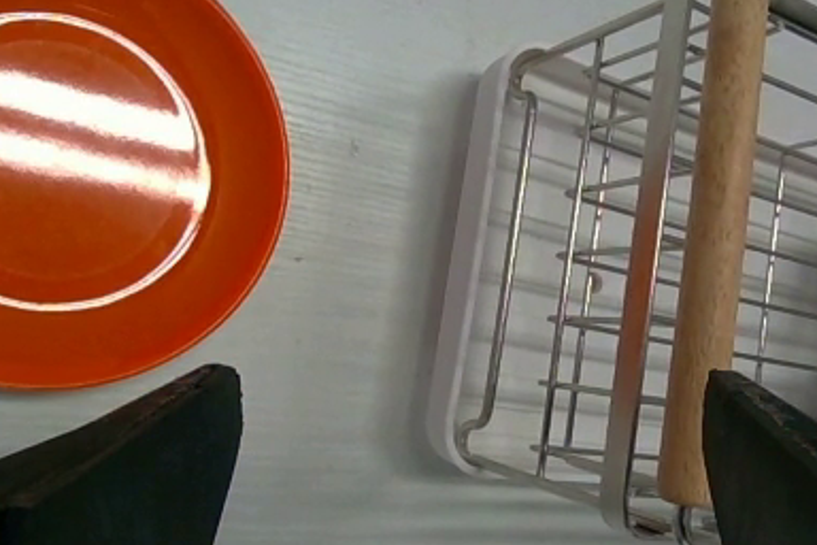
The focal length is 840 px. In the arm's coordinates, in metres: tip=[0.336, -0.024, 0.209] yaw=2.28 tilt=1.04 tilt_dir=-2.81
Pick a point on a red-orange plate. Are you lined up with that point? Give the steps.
Red-orange plate: pixel (43, 139)
Spot straight below the gripper: (213, 356)
Offset right in the picture: about -0.060 m
Offset up in the picture: about 0.075 m
Picture right, in the arm's axes = (cos(yaw), sin(yaw)) = (cos(2.28), sin(2.28)) = (-0.651, 0.759)
Picture up, in the arm's axes = (-sin(yaw), cos(yaw)) = (-0.759, -0.651)
Move = offset right * picture right + offset up * picture up = -0.060 * (-0.651, 0.759) + 0.075 * (-0.759, -0.651) = (-0.018, -0.094) m
New position = tip + move = (0.336, -0.024) + (-0.018, -0.094) = (0.318, -0.118) m
Distance to move = sqrt((-0.018)^2 + (-0.094)^2) = 0.096 m
Lined up (within 0.02 m)? 0.096 >= 0.02, so no
